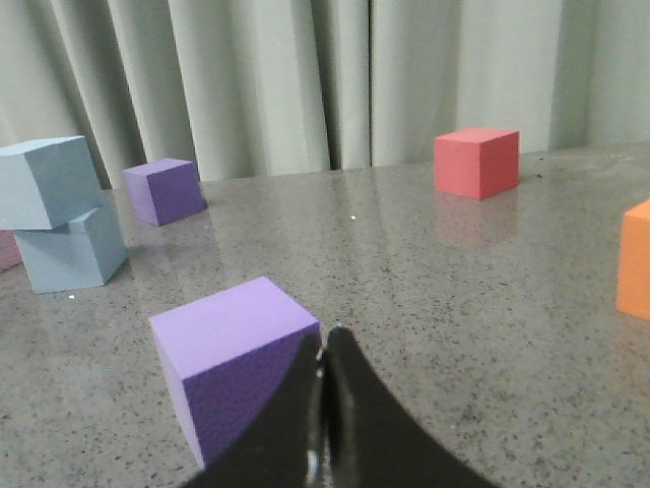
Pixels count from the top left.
The estimated depth of the matte purple cube at (239, 360) from the camera is 20.1 centimetres.
From the camera's viewpoint, the closer of the surface at (610, 127) and the surface at (161, 351) is the surface at (161, 351).
In camera coordinates, the surface at (343, 308) has a depth of 34.3 centimetres.
The surface at (202, 114) is at a depth of 70.5 centimetres.
Along the camera's viewing axis, the surface at (69, 133) is 74.2 centimetres out.
Looking through the camera, the surface at (76, 33) is about 68.9 centimetres away.
The straight-line distance between the surface at (610, 127) and the surface at (69, 133) is 75.7 centimetres.
The distance between the lens and the surface at (259, 253) is 45.3 centimetres.
